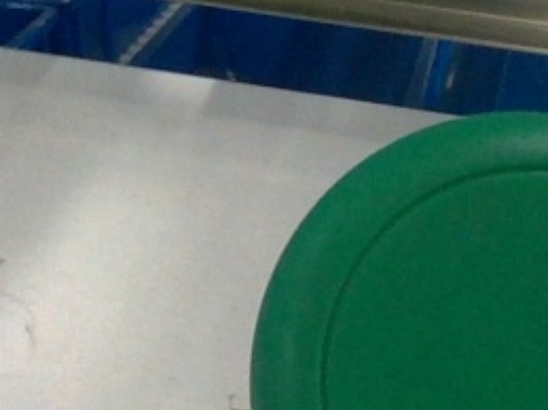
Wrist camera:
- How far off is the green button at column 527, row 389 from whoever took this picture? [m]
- 0.059 m
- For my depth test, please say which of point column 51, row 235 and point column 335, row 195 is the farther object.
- point column 51, row 235
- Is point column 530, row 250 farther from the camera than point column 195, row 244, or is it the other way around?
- point column 195, row 244
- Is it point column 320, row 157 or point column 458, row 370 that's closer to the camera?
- point column 458, row 370
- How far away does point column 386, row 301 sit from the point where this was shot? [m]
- 0.061 m
